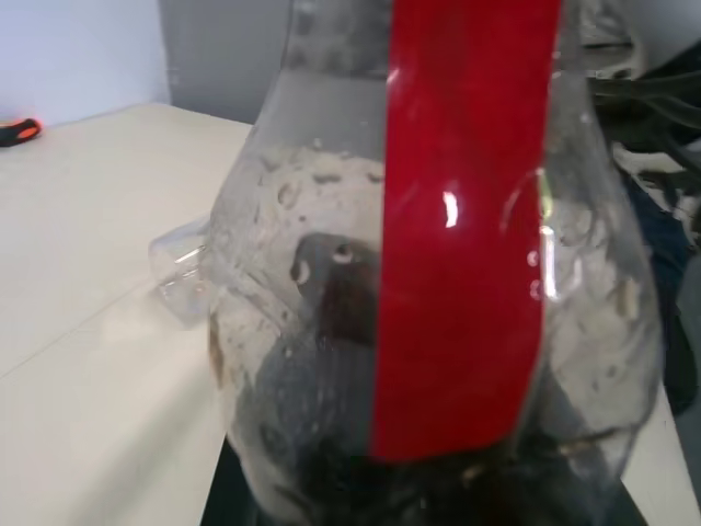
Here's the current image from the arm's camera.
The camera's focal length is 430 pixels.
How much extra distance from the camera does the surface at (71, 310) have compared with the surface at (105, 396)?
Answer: 63 mm
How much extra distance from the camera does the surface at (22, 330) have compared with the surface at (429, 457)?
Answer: 238 mm
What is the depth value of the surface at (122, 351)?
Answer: 301 mm
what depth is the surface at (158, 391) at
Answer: 274 mm
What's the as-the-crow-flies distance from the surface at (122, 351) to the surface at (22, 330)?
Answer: 81 mm
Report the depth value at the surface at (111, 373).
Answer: 284 mm
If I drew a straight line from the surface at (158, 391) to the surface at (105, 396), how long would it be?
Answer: 31 mm
